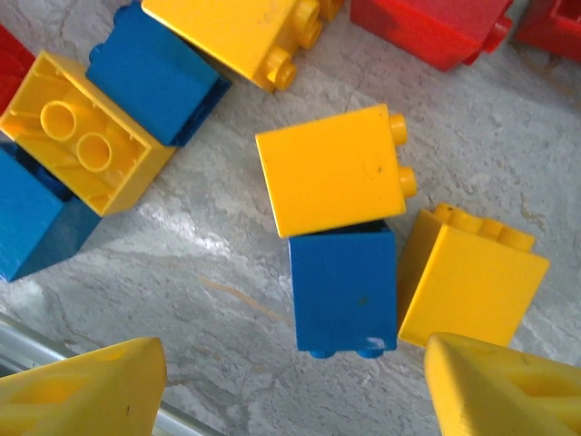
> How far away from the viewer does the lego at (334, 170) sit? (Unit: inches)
4.0
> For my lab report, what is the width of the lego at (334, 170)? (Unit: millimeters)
38
